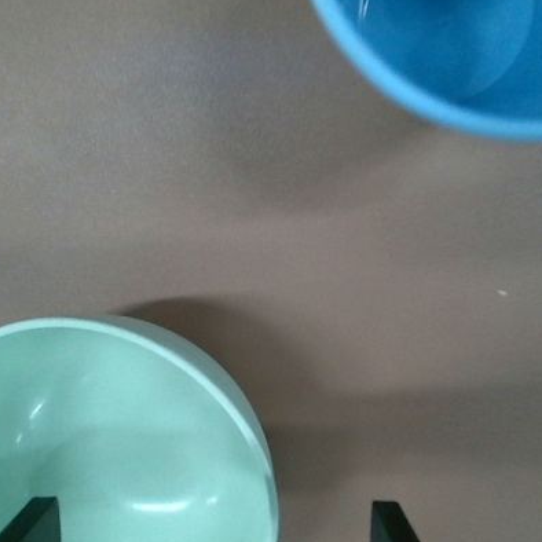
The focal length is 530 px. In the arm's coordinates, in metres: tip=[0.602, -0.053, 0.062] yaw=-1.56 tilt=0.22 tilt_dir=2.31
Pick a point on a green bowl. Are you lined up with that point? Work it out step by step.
Green bowl: pixel (109, 416)
Going straight down, the gripper lands at: (245, 443)
Offset right in the picture ≈ -0.061 m
Offset up in the picture ≈ 0.001 m
Picture right, in the arm's axes = (cos(yaw), sin(yaw)) = (cos(-1.56), sin(-1.56)) = (0.011, -1.000)
Picture up, in the arm's axes = (-sin(yaw), cos(yaw)) = (1.000, 0.011)
Move = offset right * picture right + offset up * picture up = -0.061 * (0.011, -1.000) + 0.001 * (1.000, 0.011) = (0.000, 0.061) m
Goal = tip + move = (0.602, -0.053) + (0.000, 0.061) = (0.602, 0.008) m
Length of the move = sqrt(0.000^2 + 0.061^2) = 0.061 m
Lined up (within 0.02 m)? 0.061 >= 0.02, so no
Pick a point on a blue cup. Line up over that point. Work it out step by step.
Blue cup: pixel (522, 62)
Going straight down, the gripper lands at: (245, 443)
Offset right in the picture ≈ 0.085 m
Offset up in the picture ≈ 0.132 m
Picture right, in the arm's axes = (cos(yaw), sin(yaw)) = (cos(-1.56), sin(-1.56)) = (0.011, -1.000)
Picture up, in the arm's axes = (-sin(yaw), cos(yaw)) = (1.000, 0.011)
Move = offset right * picture right + offset up * picture up = 0.085 * (0.011, -1.000) + 0.132 * (1.000, 0.011) = (0.133, -0.084) m
Goal = tip + move = (0.602, -0.053) + (0.133, -0.084) = (0.735, -0.137) m
Length of the move = sqrt(0.133^2 + (-0.084)^2) = 0.157 m
Lined up to begin with (within 0.02 m)? 0.157 >= 0.02, so no
